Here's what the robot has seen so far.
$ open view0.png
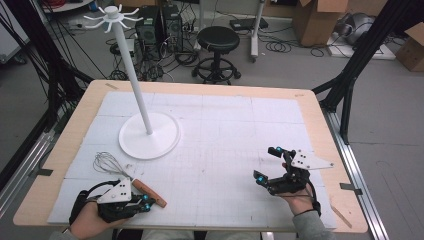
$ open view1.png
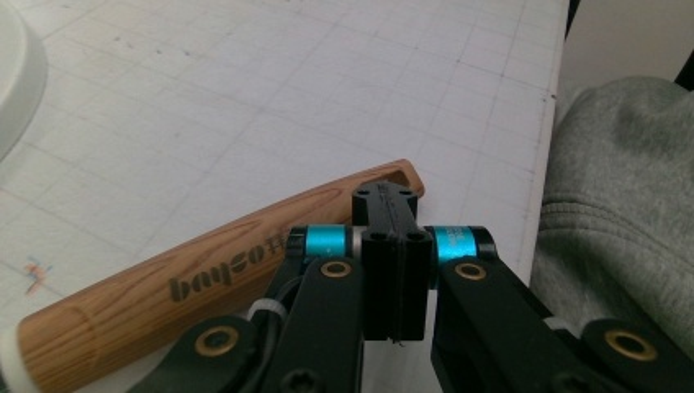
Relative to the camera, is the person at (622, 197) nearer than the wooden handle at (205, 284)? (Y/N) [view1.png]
N.
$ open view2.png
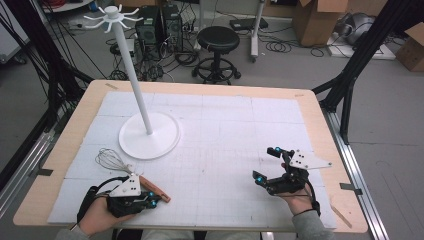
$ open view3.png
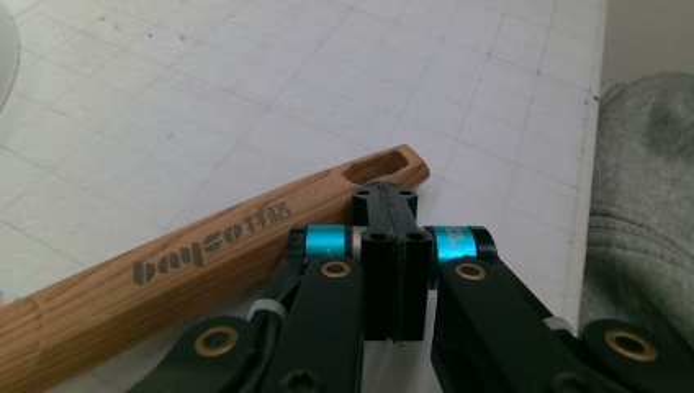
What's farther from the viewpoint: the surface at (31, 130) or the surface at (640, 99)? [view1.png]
The more distant is the surface at (640, 99).
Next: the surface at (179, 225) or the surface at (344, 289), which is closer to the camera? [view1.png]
Closer: the surface at (344, 289)
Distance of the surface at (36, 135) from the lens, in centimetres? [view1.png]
It's about 14.4 cm away.
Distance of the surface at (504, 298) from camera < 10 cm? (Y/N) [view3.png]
Y.
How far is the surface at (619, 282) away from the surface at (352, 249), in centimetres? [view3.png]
Best guess: 14.7 cm.
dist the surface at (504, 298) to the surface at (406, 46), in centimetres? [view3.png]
They're about 13.9 cm apart.
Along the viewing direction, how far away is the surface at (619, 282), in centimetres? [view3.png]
Roughly 15.7 cm.
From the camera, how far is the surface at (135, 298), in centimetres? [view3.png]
Looks like 8.4 cm.
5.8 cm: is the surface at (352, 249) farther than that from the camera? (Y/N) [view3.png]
Y.
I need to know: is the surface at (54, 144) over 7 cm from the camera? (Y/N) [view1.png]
Y.
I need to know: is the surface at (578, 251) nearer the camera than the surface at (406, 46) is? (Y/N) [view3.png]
Y.
